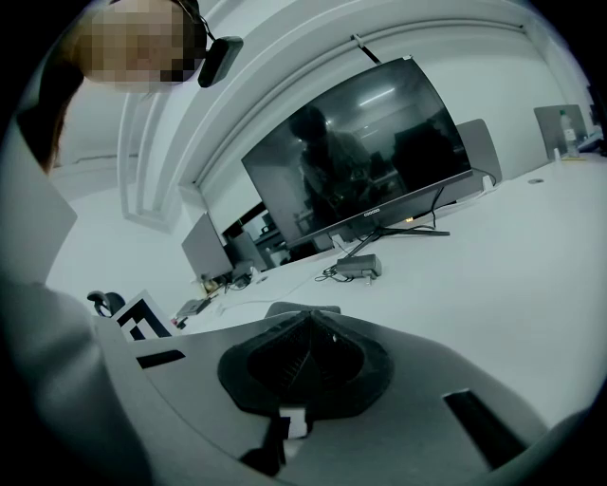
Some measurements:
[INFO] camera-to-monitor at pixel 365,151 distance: 304mm
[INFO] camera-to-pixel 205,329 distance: 395mm
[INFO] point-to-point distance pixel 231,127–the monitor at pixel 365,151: 1035mm
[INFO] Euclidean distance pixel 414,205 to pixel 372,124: 284mm
